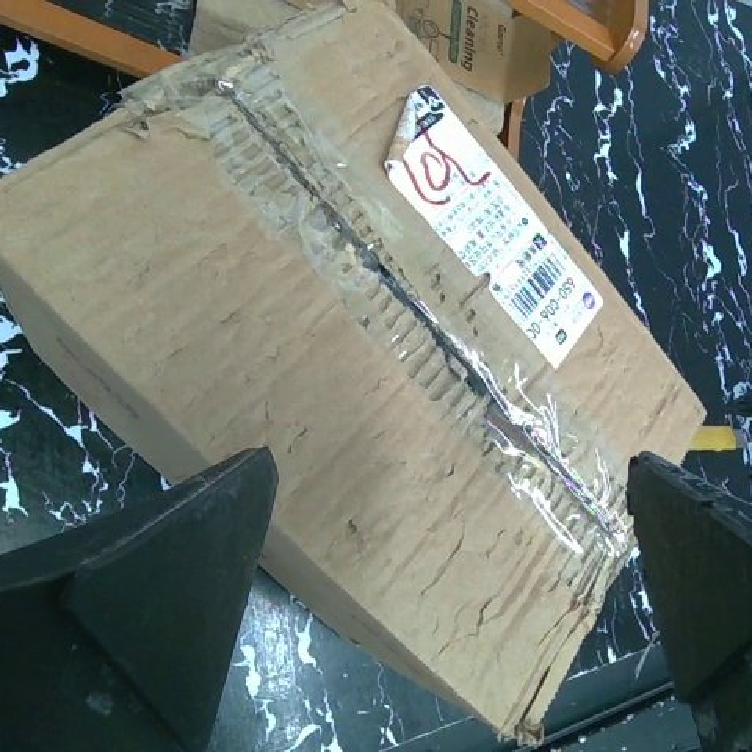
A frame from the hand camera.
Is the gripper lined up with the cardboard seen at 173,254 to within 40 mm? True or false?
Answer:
False.
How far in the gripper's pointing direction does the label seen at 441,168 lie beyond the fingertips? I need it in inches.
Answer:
6.0 in or so.
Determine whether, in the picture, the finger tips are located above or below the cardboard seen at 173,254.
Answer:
In the picture, the finger tips are below the cardboard seen at 173,254.
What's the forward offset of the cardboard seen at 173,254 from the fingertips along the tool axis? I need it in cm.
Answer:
7.6 cm along the approach axis.
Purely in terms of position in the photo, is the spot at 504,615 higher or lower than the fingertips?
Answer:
The spot at 504,615 is lower in the photo.
